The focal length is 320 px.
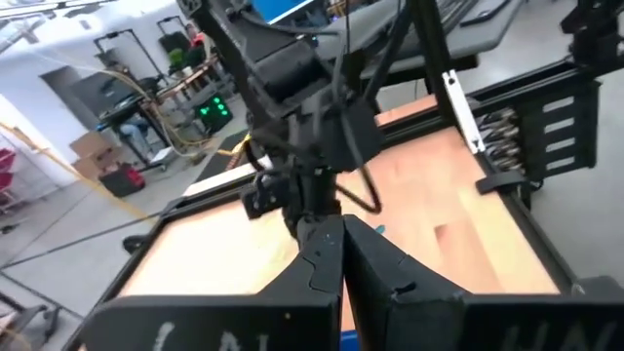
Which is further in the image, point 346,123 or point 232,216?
point 232,216

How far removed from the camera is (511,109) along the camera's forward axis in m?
0.584

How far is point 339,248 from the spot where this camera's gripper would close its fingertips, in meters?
0.031

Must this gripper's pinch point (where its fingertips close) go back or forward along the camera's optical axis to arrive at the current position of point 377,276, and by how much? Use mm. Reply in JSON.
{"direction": "back", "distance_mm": 43}

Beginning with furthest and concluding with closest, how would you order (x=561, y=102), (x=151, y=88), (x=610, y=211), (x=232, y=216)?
(x=151, y=88), (x=610, y=211), (x=232, y=216), (x=561, y=102)

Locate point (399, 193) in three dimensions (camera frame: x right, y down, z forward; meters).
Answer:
(0.139, 0.025, 0.519)

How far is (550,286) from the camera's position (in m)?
0.306

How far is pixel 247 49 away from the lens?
0.352 m

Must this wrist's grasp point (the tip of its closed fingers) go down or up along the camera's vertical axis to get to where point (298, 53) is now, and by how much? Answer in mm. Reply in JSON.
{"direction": "up", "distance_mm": 154}

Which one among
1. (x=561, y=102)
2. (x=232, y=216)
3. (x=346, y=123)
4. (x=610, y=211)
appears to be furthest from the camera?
(x=610, y=211)

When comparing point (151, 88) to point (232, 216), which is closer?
point (232, 216)

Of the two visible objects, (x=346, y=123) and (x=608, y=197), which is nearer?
(x=346, y=123)

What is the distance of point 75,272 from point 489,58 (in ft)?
13.718

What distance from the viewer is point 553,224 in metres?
1.287

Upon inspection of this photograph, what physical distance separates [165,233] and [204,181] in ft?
0.626

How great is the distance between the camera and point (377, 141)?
293 millimetres

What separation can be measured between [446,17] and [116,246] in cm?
331.1

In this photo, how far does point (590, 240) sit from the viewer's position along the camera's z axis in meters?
1.172

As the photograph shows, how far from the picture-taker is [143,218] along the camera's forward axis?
3.292m

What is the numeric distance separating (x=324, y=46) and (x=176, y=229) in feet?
2.387

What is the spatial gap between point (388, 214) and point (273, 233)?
220 mm

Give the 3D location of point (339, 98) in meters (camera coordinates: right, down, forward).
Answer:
(0.022, -0.071, 0.282)

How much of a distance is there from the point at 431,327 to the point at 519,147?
698 millimetres

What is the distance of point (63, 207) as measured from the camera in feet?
16.013

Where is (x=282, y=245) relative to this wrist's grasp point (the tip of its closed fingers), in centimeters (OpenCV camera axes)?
(-6.6, 9.7, 44.0)

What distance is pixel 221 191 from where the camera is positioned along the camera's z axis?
80.1 cm

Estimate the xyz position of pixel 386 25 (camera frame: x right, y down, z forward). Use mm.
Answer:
(218, -461, 949)
